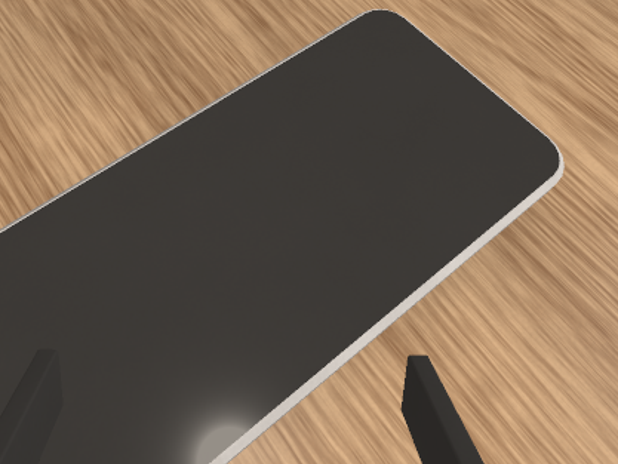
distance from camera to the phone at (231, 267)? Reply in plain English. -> In this image, the depth of the phone at (231, 267) is roughly 13.9 cm.
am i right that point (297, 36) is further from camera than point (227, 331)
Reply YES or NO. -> YES
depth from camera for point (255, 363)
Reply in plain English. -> Seen from the camera, point (255, 363) lies at a depth of 13.0 cm.
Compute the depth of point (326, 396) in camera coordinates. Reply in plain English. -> The distance between the lens and point (326, 396) is 13.8 cm.
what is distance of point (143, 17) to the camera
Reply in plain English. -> Point (143, 17) has a depth from the camera of 17.8 cm.
